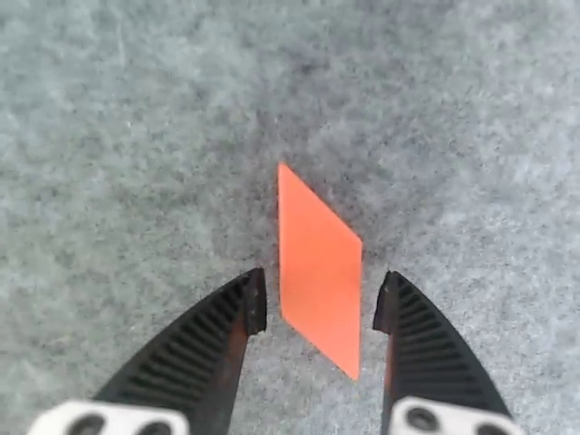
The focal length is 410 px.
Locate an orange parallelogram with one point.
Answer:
(317, 262)

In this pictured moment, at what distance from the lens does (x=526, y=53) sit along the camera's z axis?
0.416 feet

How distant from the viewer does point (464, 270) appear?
0.455ft

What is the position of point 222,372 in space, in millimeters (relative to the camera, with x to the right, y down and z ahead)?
(-17, 33, 89)

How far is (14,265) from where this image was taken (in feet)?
0.41

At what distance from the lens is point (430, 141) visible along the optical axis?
0.424ft

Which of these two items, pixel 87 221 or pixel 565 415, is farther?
pixel 565 415

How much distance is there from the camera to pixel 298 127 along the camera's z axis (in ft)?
0.41

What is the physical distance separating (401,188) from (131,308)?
0.09 meters

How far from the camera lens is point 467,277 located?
0.14m

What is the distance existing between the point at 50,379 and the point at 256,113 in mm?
107

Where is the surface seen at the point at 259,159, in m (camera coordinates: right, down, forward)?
(-0.012, -0.018, 0.125)

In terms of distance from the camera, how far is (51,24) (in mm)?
112

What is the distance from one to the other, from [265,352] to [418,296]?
0.184 ft

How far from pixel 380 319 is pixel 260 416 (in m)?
0.06

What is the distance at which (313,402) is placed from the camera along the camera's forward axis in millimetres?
142
